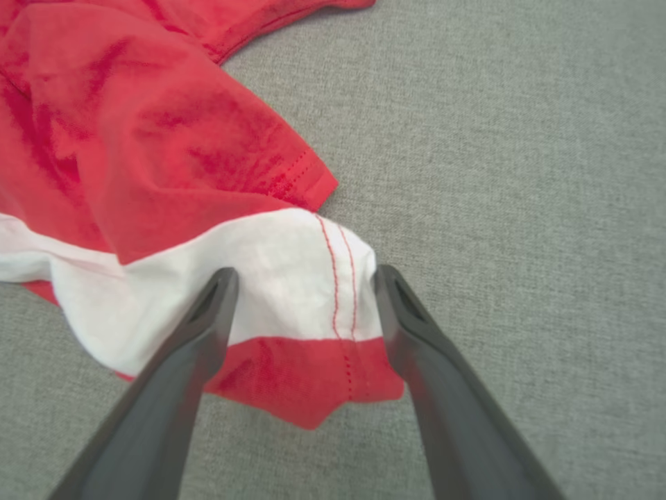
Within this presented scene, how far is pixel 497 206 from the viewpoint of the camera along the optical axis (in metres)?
0.143

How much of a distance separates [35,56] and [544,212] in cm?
20.5

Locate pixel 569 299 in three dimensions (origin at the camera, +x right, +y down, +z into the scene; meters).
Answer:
(0.087, 0.018, 0.134)

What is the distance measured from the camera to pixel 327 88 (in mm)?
154

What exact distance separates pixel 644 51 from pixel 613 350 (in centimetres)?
15.8

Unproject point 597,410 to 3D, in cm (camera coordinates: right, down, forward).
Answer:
(9.0, 5.5, 12.4)

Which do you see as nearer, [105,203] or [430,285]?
[105,203]

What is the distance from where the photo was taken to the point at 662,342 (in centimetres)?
13.3

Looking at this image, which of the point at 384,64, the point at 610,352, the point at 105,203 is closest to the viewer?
the point at 105,203

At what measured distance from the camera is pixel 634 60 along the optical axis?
179mm

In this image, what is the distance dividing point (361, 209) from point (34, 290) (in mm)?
132

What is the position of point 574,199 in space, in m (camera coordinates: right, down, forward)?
(0.096, -0.020, 0.147)

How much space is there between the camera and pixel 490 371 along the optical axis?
12.4 centimetres

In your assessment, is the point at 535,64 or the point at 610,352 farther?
the point at 535,64

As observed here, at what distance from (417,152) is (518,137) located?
1.78 inches

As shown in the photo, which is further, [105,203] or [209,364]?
[105,203]

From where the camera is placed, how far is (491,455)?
0.194 feet

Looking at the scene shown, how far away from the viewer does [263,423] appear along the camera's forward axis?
0.113m

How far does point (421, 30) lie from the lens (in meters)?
0.172

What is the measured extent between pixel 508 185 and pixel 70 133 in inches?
6.79

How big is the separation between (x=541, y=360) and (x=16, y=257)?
0.629 ft

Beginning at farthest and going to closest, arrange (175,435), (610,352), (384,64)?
(384,64), (610,352), (175,435)

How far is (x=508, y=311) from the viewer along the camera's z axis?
131 millimetres
